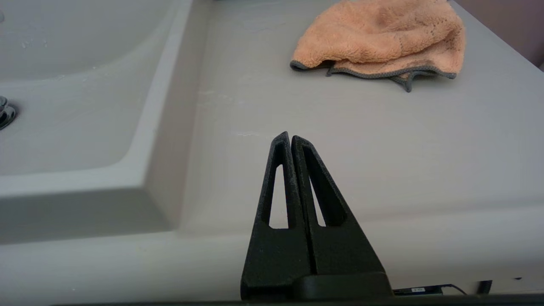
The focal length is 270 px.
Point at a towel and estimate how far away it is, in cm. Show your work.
Pixel: (393, 39)
Endpoints: (297, 46), (464, 46)
Apparent size = 464 - 297 = 167 px
Real size ~ 16.7 cm
Distance from the camera = focal length * real size / apparent size = 270 * 16.7 / 167 = 27.0 cm
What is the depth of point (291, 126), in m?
0.252
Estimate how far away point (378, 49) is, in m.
0.278
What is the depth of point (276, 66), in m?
0.308
